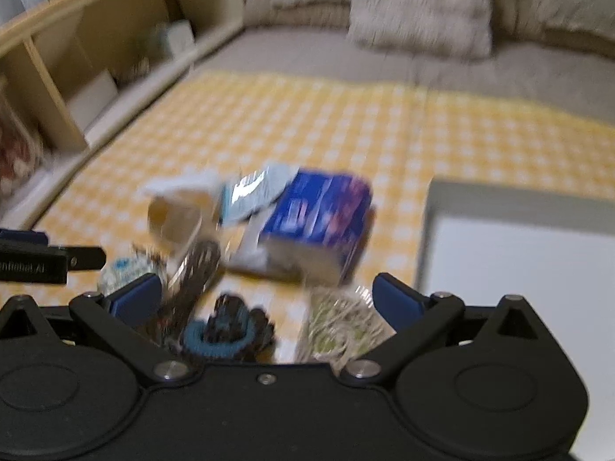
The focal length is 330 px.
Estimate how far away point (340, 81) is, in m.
0.604
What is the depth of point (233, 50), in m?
0.830
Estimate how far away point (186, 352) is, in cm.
22.1
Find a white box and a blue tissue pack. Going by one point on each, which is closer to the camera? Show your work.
White box: pixel (85, 106), depth ~ 61.2 cm
Blue tissue pack: pixel (312, 233), depth ~ 28.5 cm
Compare the depths: 28.5 < 61.2
Closer to the camera: blue tissue pack
